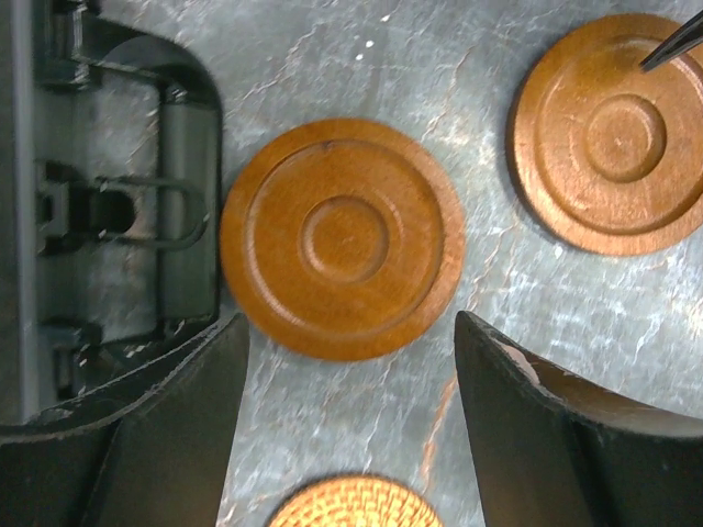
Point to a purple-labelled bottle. not visible
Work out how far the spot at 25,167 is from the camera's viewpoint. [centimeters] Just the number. 16.2
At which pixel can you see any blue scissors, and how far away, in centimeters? no blue scissors visible
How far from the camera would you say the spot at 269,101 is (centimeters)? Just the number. 21.5
